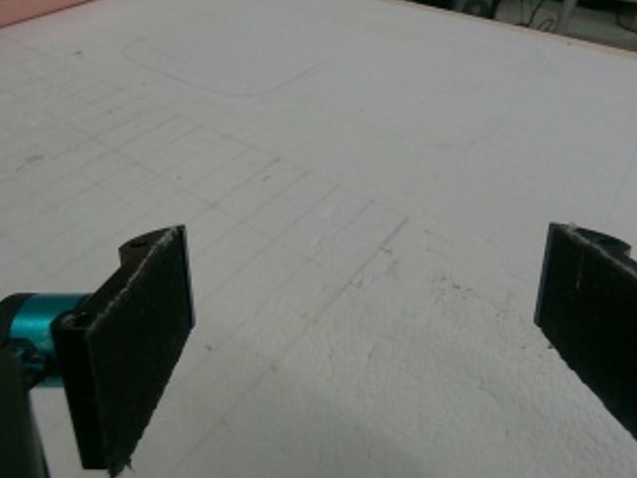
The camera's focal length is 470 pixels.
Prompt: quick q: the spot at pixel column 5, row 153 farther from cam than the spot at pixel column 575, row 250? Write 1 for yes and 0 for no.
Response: 1

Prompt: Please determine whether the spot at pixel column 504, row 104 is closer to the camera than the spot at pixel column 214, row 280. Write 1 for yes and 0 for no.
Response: 0

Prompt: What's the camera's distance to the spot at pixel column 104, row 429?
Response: 6.6 cm

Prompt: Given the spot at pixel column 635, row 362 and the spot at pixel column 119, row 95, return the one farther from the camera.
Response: The spot at pixel column 119, row 95

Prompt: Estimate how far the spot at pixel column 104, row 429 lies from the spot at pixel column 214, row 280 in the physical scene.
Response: 12.2 cm

